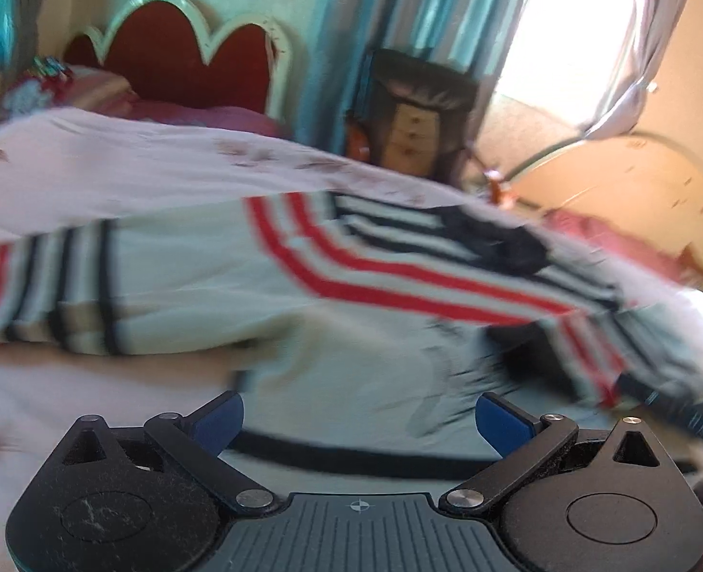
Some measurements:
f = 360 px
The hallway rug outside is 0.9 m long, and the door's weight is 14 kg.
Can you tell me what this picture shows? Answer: A two-fingered black gripper is held over a pale long-sleeved top with red and black stripes, spread out on a white sheet in a room with curtains and a bright window.
Distance of the point at pixel (95, 168) from camera < 13 centimeters? (yes/no) Answer: no
Less than 13 centimeters from the camera: is that where the striped sweater at pixel (360, 313) is? (yes/no) Answer: no
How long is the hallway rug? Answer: The hallway rug is 0.9 m long.
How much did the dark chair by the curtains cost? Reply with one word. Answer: Unknown
distance camera point (87, 210)
Use cm. Roughly is fine. Number only. Answer: 27
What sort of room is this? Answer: It looks like a bedroom.
